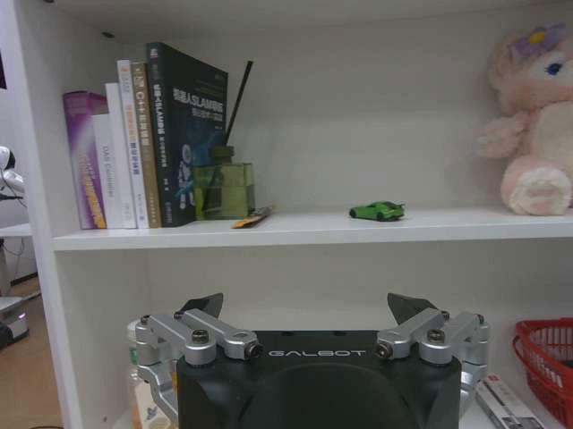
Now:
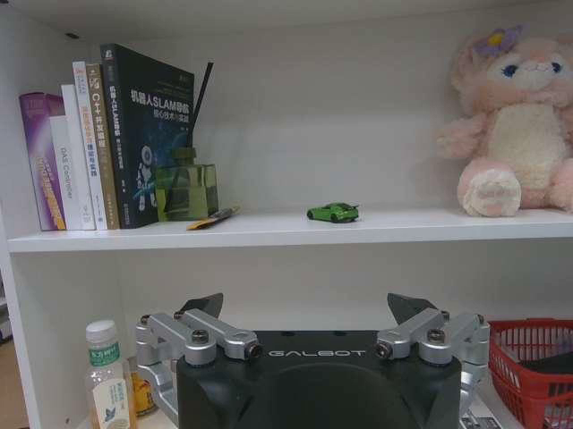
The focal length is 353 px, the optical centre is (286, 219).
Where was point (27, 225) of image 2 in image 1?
[68, 224]
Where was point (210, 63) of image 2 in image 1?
[250, 62]
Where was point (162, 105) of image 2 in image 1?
[200, 104]
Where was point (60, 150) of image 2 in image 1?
[102, 149]
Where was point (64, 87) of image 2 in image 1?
[108, 85]
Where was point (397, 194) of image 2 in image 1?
[432, 193]
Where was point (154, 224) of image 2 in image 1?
[192, 223]
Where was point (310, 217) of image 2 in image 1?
[352, 216]
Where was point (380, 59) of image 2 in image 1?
[415, 58]
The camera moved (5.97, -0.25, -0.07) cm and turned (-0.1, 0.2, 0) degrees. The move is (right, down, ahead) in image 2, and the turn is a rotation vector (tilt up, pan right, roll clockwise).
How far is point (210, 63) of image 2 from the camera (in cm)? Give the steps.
In image 1: (250, 62)
Lens distortion: small
Without the rotation = (250, 62) rotated by (0.1, -0.2, 0) degrees = (249, 61)
Disparity in x = 249 − 210 = 39 px
Pixels from centre = 249 − 286 = -37 px
Depth = (focal length × move right − pixels from centre × move ahead) / disparity = (353 × 5.97 − (-37) × (-0.07)) / 39 = (2107.41 − 2.59) / 39 = 2104.82 / 39 = 54.0 cm
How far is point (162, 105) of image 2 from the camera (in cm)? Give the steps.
In image 1: (200, 104)
Lens distortion: small
Without the rotation = (200, 104) rotated by (0.1, -0.2, 0) degrees = (199, 103)
Disparity in x = 199 − 162 = 37 px
Pixels from centre = 199 − 286 = -87 px
Depth = (focal length × move right − pixels from centre × move ahead) / disparity = (353 × 5.97 − (-87) × (-0.07)) / 37 = (2107.41 − 6.09) / 37 = 2101.32 / 37 = 56.8 cm
